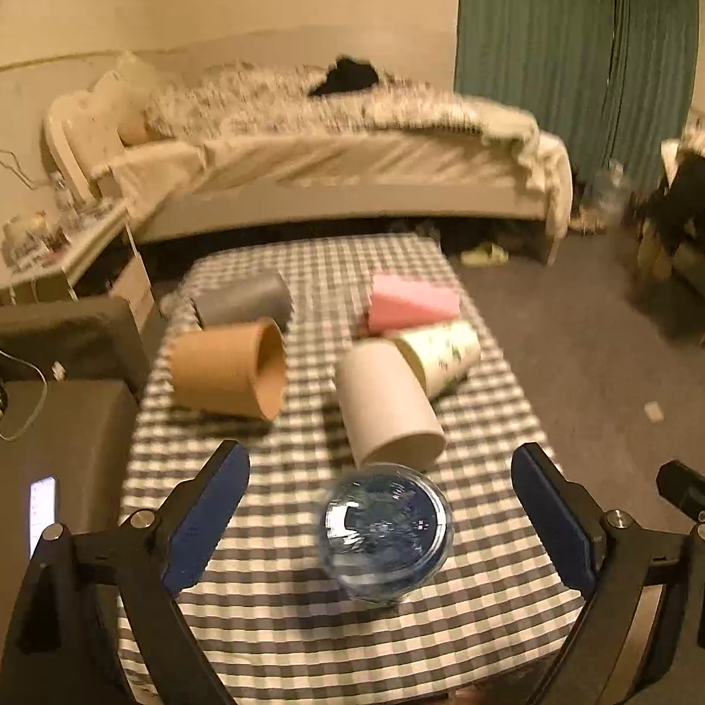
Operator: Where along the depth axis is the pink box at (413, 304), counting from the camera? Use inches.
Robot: 14.4 in, roughly.
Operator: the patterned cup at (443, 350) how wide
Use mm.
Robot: roughly 60 mm
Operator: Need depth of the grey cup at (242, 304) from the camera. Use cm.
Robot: About 34.6 cm from the camera.
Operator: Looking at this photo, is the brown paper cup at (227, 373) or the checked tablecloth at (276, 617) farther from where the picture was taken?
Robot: The more distant is the brown paper cup.
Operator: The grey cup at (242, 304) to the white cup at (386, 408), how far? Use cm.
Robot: Approximately 19.5 cm.
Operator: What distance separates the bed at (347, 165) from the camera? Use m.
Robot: About 1.142 m from the camera.
